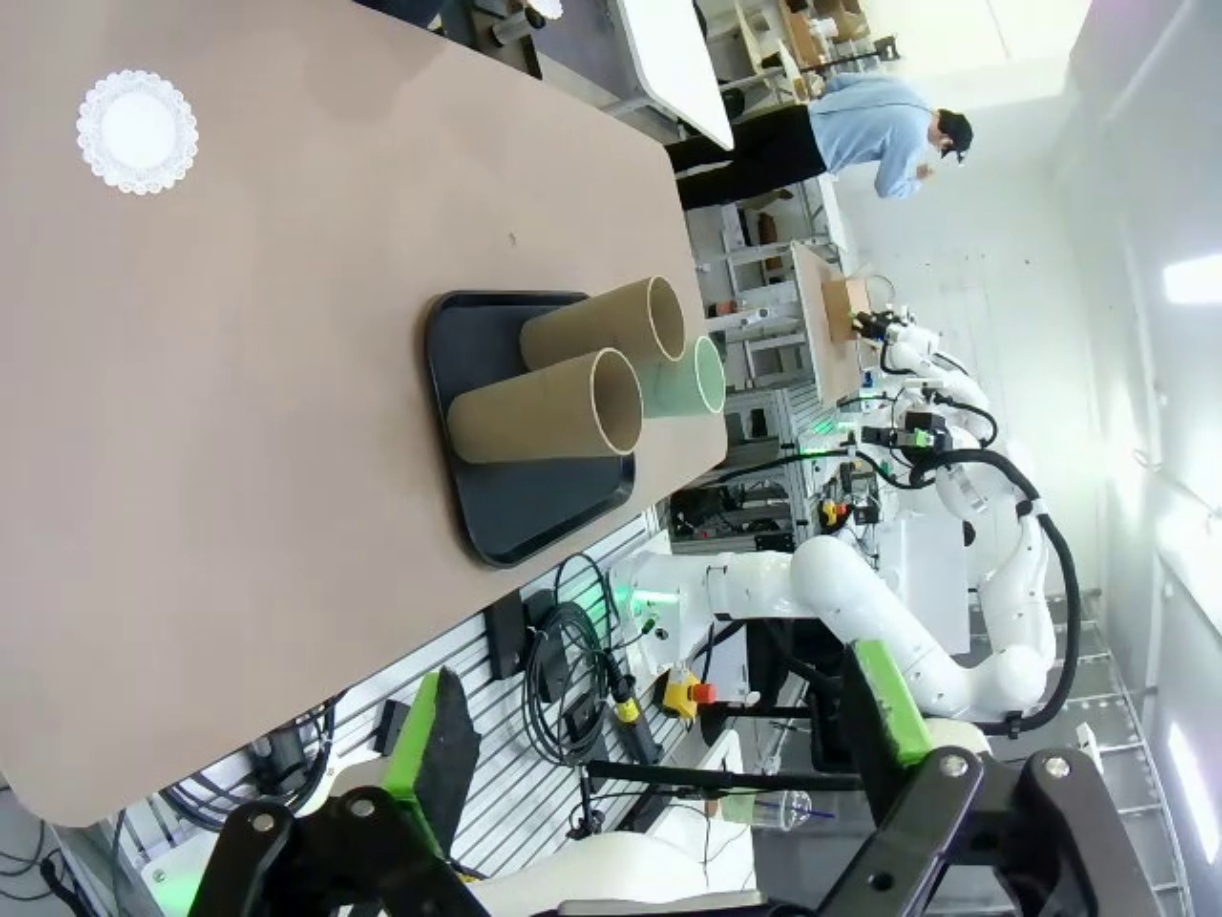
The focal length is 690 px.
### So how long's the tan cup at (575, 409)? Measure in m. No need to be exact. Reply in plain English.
Based on the photo, the length of the tan cup at (575, 409) is estimated at 0.17m.

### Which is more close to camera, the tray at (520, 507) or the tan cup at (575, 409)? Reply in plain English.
Checking the tray at (520, 507) against the tan cup at (575, 409), the one with less depth is the tan cup.

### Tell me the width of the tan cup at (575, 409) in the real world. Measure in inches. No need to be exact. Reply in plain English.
The true width of the tan cup at (575, 409) is 3in.

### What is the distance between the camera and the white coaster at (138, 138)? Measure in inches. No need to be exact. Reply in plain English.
Relative to the camera, the white coaster at (138, 138) sits at a depth of 14in.

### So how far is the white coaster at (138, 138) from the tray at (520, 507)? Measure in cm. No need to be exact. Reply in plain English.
In the real scene, the white coaster at (138, 138) and the tray at (520, 507) are separated by 48cm, point to point.

